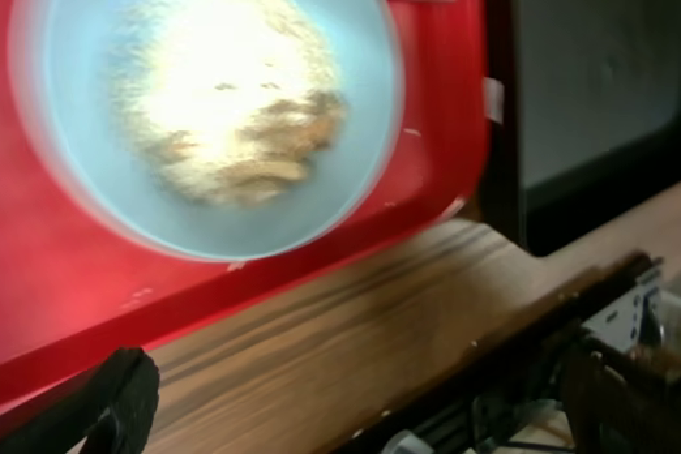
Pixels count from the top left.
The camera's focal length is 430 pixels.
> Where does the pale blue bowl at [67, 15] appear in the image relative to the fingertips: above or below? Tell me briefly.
In the image, the pale blue bowl at [67, 15] is above the fingertips.
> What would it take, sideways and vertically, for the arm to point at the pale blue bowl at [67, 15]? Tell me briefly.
8.7 cm to the left and 7.2 cm up, roughly.
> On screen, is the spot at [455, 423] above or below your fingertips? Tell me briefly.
The spot at [455, 423] appears below the fingertips in the image.
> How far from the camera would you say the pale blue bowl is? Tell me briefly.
The pale blue bowl sits about 12.6 cm away.
